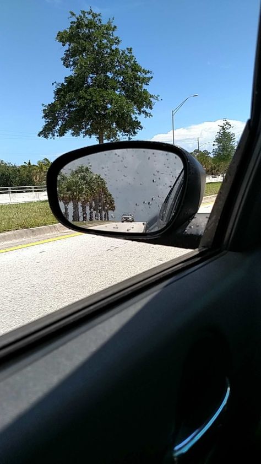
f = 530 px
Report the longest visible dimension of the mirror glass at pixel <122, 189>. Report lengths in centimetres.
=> 17.7 centimeters.
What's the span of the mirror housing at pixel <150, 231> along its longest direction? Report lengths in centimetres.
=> 22.1 centimeters.
